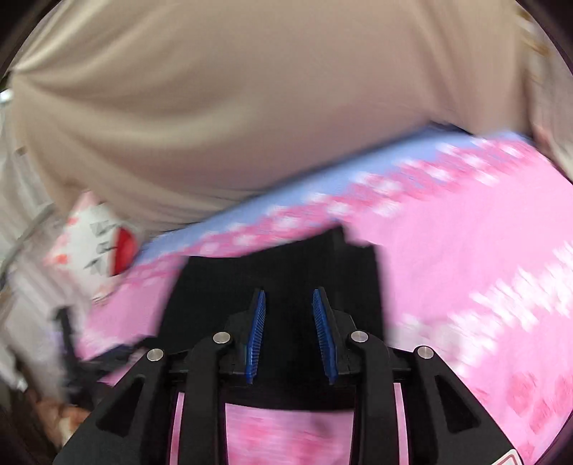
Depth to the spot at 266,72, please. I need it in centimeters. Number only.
28.3
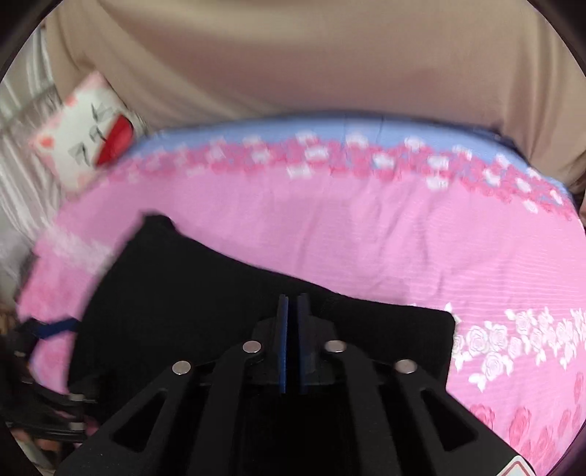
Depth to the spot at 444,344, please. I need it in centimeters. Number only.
11.2
